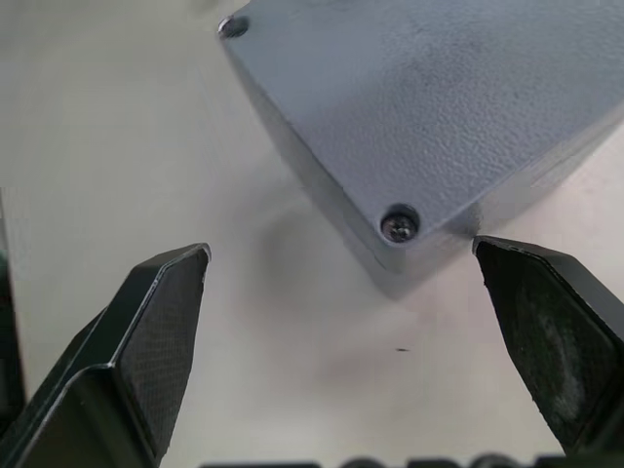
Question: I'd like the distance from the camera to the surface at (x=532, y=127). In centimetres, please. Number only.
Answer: 7

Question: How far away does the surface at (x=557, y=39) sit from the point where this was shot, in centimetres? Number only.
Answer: 8

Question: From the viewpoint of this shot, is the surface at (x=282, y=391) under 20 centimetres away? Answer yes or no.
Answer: yes

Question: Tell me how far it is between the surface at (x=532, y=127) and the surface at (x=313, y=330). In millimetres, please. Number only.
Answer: 86

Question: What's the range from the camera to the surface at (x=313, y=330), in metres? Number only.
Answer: 0.13

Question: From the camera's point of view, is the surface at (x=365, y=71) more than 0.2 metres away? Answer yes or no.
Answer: no

